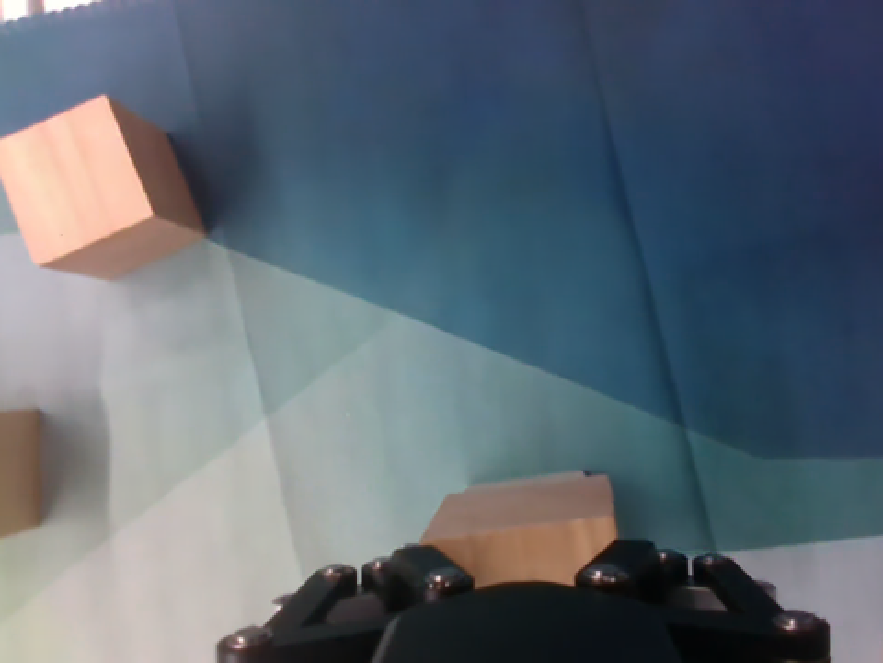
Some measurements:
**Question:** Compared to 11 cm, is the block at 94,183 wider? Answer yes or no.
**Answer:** no

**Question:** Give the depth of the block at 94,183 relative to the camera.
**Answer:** Maybe 37.3 cm.

